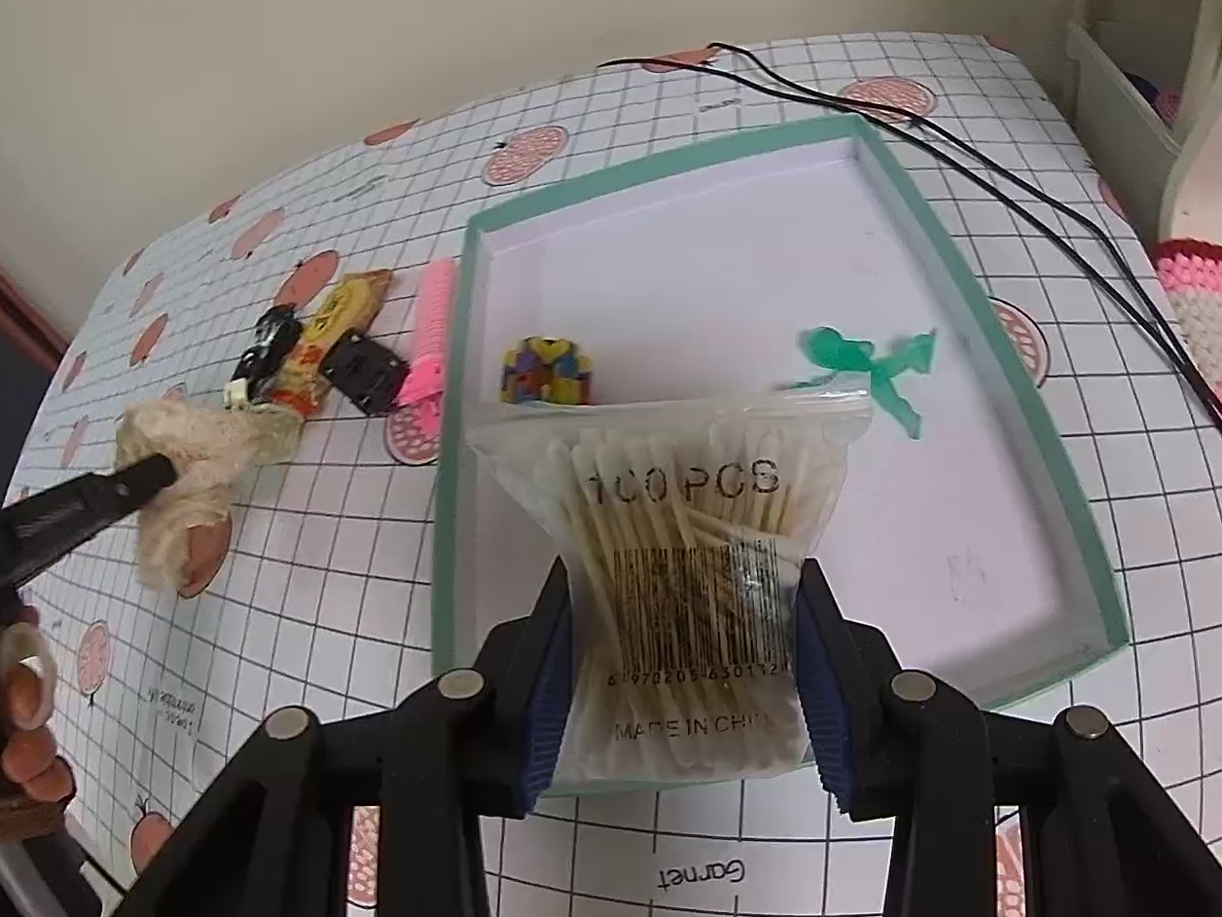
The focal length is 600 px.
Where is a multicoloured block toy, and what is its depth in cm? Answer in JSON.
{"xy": [552, 372], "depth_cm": 23.7}
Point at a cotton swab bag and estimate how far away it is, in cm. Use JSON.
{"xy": [681, 517], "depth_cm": 11.3}
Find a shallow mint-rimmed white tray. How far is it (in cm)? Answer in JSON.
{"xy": [687, 266], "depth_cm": 29.5}
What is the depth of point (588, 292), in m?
0.302
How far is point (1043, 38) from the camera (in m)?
0.395
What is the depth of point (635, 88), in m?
0.417
